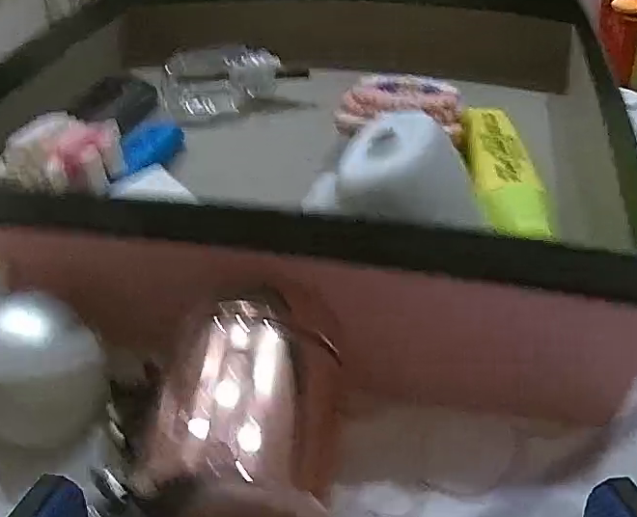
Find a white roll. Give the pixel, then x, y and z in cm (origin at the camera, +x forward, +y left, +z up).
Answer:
(401,176), at (14.6, -2.0, 2.1)

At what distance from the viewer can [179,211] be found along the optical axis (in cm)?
13.9

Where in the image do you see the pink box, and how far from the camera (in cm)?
(440, 330), 13.9 cm

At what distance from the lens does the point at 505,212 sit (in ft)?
0.618

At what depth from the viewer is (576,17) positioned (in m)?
0.271

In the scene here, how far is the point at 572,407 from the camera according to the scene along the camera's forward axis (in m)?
0.143

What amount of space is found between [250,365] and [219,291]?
27mm

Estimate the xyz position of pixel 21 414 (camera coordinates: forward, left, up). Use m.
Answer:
(0.135, 0.076, -0.038)

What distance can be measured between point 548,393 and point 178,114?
0.229 meters

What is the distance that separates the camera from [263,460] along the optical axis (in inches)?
4.37

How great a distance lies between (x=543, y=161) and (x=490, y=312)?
0.450 feet

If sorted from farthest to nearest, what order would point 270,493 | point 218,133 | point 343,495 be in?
point 218,133 → point 343,495 → point 270,493

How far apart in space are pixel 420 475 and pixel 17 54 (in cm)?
27.0

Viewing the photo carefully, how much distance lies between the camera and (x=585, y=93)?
232 mm

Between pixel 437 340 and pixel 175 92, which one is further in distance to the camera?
pixel 175 92

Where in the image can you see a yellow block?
(503, 171)

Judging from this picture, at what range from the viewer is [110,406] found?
15.2cm

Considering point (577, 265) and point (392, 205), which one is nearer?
point (577, 265)

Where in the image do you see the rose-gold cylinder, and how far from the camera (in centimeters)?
(247, 417), 11.7 centimeters

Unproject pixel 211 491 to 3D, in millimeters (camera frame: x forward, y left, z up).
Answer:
(107, 21, -44)

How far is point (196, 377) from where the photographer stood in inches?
4.93
